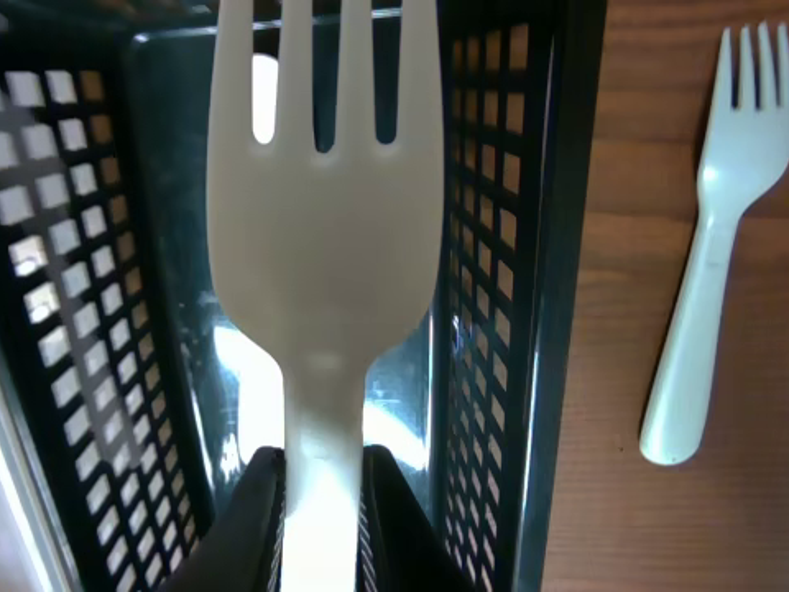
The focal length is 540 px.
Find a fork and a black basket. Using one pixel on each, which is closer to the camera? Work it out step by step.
Fork: at (748, 140), depth ≈ 16.3 cm
Black basket: at (63, 138), depth ≈ 13.9 cm
Comparison: 13.9 < 16.3
Answer: black basket
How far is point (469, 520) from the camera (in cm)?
17.1
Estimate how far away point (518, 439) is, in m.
0.12
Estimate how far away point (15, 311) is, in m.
0.12
